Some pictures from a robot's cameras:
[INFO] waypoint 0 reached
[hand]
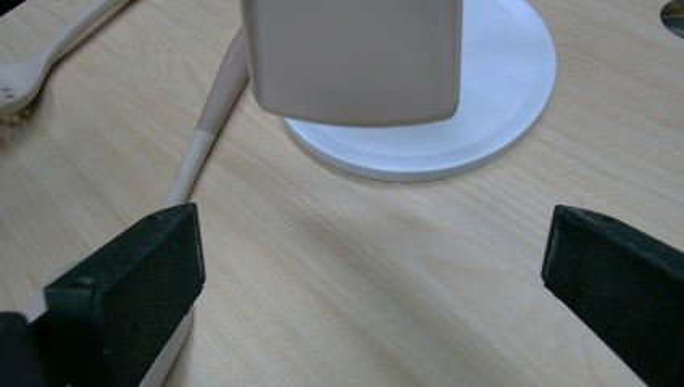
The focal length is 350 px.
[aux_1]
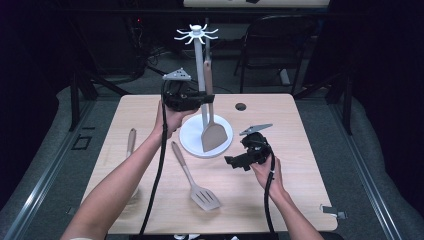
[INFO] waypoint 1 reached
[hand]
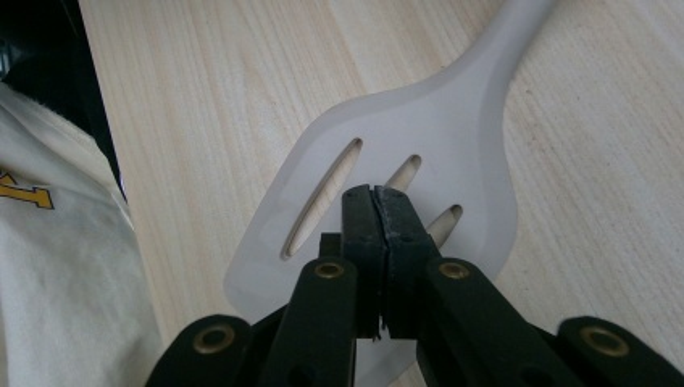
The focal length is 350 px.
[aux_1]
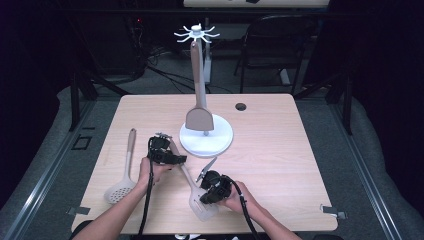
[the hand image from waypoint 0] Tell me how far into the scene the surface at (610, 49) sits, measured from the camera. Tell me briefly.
Roughly 0.258 metres from the viewpoint.
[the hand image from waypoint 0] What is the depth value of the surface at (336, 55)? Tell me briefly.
Roughly 0.148 metres from the viewpoint.
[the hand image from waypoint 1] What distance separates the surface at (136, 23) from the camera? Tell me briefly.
Around 0.156 metres.
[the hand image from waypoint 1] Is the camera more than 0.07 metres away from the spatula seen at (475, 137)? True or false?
true
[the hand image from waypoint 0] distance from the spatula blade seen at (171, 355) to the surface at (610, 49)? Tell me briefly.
Straight line: 0.360 metres.
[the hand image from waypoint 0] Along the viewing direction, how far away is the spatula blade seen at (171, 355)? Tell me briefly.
0.194 metres from the camera.
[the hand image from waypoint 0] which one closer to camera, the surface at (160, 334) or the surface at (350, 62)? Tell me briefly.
The closer one is the surface at (160, 334).
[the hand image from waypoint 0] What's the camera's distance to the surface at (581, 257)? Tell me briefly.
Around 0.078 metres.
